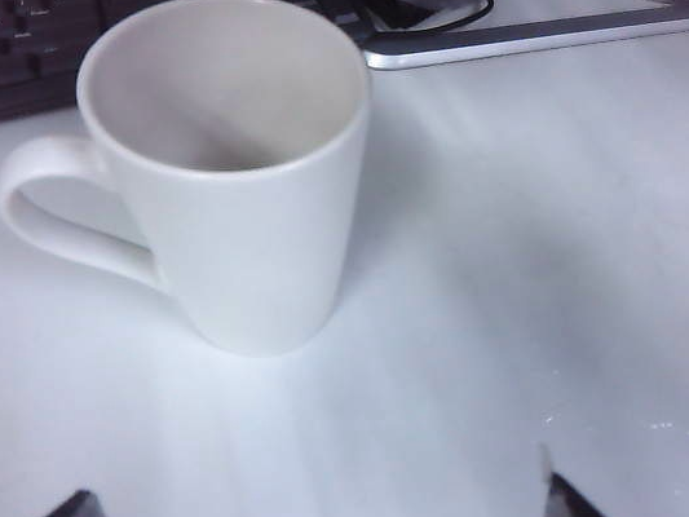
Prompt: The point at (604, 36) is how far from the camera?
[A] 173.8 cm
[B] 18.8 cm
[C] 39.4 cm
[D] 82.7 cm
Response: [C]

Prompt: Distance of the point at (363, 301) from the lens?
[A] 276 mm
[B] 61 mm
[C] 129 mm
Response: [A]

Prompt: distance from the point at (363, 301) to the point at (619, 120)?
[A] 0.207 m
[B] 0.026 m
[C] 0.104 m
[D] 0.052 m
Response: [A]

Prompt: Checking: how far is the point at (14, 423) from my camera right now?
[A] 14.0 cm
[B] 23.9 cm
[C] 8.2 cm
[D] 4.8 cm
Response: [B]

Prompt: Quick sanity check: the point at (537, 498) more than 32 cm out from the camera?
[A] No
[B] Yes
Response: [A]

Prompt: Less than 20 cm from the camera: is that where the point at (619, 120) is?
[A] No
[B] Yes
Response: [A]

